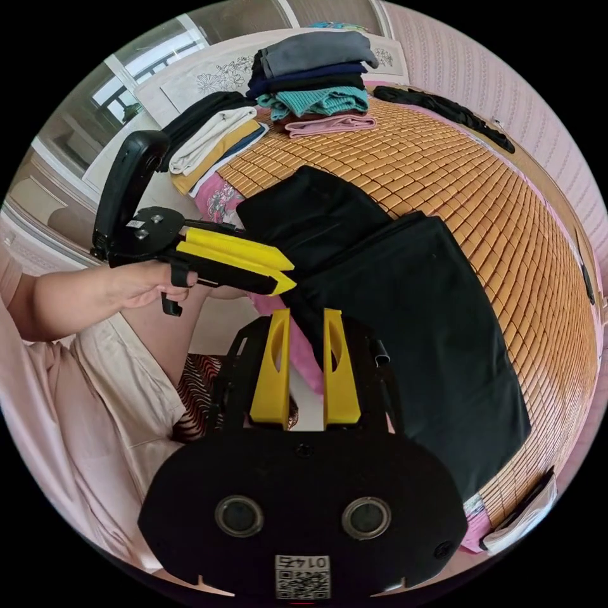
Tell me if pixel (455, 285) is nearer to the camera than 0.13 m. (Y/N) -> N.
Where along the depth axis is pixel (258, 218), counting from the camera? (Unit: metres) Roughly is fine. -> 0.27 m.
Tell me the distance from the viewpoint to pixel (254, 157). (Unit: metres) Roughly is fine. -> 0.38 m.
